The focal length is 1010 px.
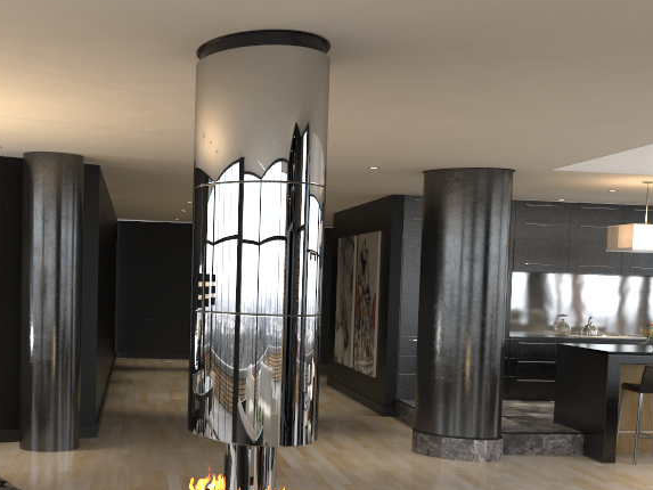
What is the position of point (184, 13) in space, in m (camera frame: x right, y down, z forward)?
(-0.59, -0.96, 4.28)

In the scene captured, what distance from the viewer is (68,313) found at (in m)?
9.15

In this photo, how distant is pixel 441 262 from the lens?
31.5 ft

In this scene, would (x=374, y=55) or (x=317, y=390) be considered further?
(x=374, y=55)

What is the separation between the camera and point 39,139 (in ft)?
27.3

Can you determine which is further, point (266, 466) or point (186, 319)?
point (186, 319)

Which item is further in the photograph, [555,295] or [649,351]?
[555,295]

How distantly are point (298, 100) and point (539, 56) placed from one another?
1229 millimetres

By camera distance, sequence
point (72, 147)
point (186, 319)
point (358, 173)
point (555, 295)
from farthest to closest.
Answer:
point (186, 319) > point (555, 295) > point (358, 173) > point (72, 147)

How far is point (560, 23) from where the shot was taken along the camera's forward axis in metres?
4.33

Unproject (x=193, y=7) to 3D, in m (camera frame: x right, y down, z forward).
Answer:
(-0.54, -0.96, 4.19)

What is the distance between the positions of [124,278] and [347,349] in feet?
22.7

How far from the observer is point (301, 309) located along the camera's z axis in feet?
14.8

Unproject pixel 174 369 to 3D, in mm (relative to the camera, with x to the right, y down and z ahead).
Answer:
(-2696, 2212, 17675)

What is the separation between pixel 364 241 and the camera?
13733mm

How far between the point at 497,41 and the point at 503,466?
544 cm

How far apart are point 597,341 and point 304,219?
9.16 metres

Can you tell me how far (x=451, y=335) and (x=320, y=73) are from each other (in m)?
5.27

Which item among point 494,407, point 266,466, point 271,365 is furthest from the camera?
point 494,407

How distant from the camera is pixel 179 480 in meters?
7.96

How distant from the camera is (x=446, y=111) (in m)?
6.49

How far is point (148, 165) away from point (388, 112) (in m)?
4.07

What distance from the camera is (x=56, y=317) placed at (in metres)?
9.07
